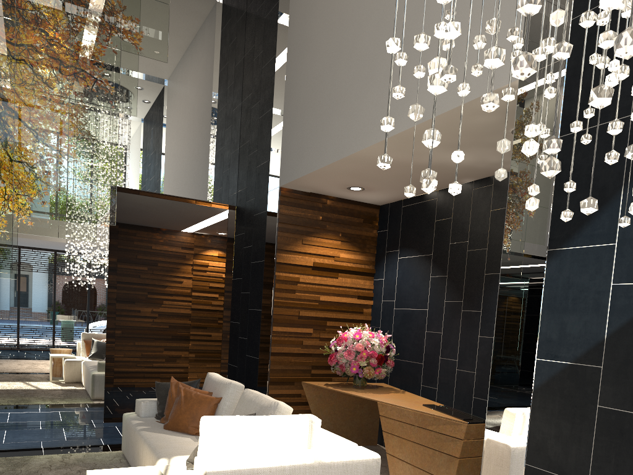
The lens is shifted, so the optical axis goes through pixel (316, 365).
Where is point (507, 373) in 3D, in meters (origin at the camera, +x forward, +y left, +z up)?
(2.93, -1.05, -0.05)

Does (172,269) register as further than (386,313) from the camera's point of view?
Yes

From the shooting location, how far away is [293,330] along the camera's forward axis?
595cm

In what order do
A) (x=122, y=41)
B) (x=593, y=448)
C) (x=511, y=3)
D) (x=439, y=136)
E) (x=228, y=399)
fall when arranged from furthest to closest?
(x=122, y=41)
(x=228, y=399)
(x=511, y=3)
(x=593, y=448)
(x=439, y=136)

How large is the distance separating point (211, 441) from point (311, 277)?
3.50 metres

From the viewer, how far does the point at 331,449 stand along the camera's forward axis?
308 cm

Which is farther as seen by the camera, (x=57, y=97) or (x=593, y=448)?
(x=57, y=97)

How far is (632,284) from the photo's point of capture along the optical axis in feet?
7.64

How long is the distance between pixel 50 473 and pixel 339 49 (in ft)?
14.3

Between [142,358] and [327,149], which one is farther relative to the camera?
[142,358]

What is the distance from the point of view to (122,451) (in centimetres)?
503

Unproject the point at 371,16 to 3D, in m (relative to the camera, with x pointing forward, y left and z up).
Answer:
(4.18, -0.43, 2.74)

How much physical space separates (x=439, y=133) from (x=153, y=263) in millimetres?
8663

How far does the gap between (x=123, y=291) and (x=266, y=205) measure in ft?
13.7

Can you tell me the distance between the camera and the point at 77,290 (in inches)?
242

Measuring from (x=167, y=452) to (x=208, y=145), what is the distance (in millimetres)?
4434

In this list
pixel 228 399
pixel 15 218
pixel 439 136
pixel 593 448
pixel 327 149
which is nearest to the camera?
pixel 439 136

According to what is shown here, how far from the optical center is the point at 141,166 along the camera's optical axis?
632cm

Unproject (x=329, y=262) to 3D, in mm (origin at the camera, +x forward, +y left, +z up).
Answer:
(6081, -145, 1175)

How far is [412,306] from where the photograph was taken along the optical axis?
5737 millimetres

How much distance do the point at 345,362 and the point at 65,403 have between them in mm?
3368

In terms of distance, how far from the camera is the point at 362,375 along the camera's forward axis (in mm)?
5299

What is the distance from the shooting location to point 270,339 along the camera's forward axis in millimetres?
5862
